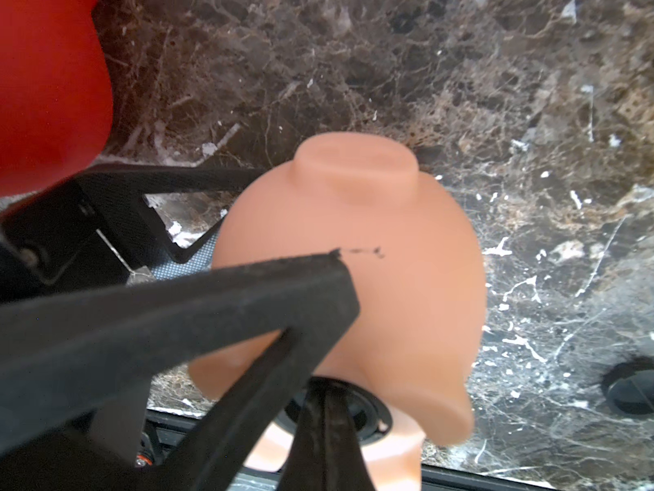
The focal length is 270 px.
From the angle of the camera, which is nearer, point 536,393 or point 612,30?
point 612,30

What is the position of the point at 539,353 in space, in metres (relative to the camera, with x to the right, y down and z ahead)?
(0.136, 0.065, 0.177)

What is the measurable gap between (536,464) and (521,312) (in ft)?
0.442

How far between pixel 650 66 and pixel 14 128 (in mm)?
256

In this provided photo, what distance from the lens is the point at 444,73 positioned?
0.426 feet

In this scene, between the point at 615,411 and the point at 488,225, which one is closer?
the point at 488,225

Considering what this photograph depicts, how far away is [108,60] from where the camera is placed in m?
0.151

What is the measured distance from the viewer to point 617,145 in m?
0.130

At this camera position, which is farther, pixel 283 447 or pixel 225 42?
pixel 225 42

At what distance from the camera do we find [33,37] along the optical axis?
96 mm

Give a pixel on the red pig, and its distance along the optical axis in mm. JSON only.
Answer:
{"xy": [18, 84], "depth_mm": 95}

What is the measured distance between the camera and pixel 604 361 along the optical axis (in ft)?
0.566

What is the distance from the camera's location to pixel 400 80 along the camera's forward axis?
0.134m

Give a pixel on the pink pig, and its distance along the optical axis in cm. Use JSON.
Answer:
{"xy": [358, 255], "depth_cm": 6.9}

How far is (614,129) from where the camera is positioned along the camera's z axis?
0.128m

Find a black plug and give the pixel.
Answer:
(363, 410)

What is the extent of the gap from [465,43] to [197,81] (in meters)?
0.136

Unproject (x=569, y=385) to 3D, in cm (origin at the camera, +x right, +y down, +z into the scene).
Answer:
(16.0, 8.6, 18.2)

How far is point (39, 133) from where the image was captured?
0.351 feet

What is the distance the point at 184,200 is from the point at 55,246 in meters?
0.090
